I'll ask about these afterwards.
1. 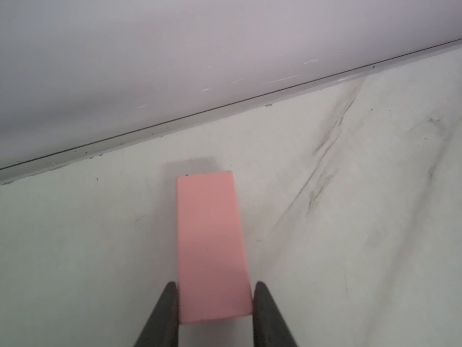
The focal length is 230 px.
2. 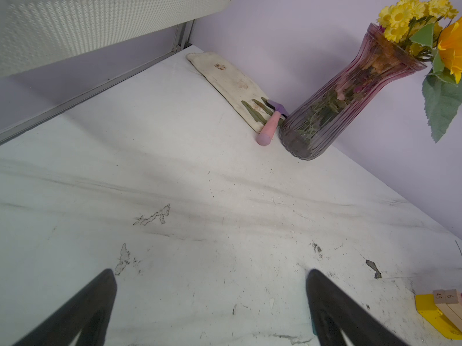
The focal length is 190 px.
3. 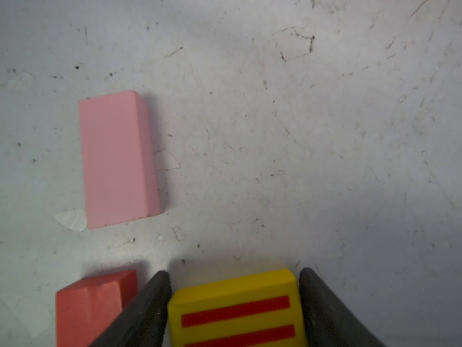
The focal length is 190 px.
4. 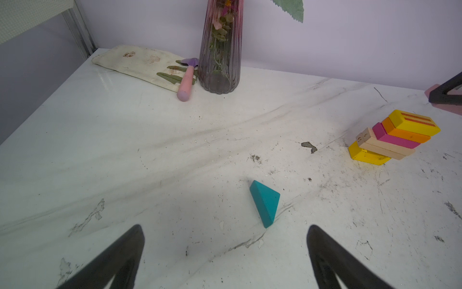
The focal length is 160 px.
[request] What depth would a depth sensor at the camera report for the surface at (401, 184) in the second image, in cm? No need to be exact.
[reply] 57
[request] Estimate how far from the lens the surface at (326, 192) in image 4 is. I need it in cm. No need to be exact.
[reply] 27
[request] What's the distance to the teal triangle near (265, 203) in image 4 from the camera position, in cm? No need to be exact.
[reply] 22
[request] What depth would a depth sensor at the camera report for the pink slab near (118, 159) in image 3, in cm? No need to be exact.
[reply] 9
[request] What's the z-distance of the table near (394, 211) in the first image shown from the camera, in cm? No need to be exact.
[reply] 13
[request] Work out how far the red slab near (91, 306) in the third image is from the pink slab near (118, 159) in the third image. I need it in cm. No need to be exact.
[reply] 6
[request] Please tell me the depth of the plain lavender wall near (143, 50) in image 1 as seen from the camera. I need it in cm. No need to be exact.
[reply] 13
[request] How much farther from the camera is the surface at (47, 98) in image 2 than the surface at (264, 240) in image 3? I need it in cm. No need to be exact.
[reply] 15
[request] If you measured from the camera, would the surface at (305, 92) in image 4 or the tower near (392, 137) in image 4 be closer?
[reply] tower near (392, 137) in image 4
